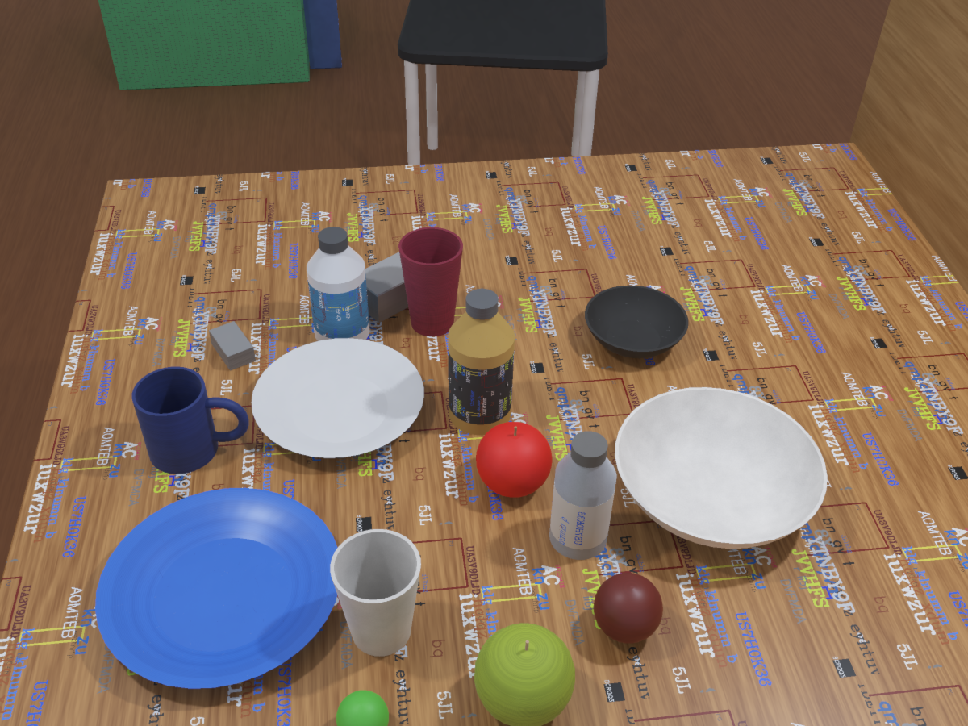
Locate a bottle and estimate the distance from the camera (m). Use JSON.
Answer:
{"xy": [582, 498], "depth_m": 0.862}

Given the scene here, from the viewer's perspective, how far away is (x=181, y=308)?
3.832 feet

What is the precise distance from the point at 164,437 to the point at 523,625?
38.6cm

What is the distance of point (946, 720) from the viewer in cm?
81.0

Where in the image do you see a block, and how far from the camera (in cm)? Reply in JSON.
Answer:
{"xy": [232, 345], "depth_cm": 109.2}

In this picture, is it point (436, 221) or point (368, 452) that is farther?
point (436, 221)

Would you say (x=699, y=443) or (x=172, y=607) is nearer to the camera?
(x=172, y=607)

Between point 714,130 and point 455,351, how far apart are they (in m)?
2.058

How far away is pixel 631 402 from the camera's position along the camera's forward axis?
3.503 feet

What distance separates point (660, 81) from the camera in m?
3.023

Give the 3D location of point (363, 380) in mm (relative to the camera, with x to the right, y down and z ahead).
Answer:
(-126, 18, 1080)

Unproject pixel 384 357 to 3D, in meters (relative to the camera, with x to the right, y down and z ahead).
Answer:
(-0.105, -0.006, 1.086)

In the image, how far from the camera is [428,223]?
1.300 metres

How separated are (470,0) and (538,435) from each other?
162.5 cm

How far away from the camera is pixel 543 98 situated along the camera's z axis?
9.631 ft

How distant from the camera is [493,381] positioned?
0.984m

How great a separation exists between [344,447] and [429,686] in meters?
0.266

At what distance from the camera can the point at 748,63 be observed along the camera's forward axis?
3118mm

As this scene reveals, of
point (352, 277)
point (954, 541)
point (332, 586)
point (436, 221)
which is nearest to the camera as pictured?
point (332, 586)
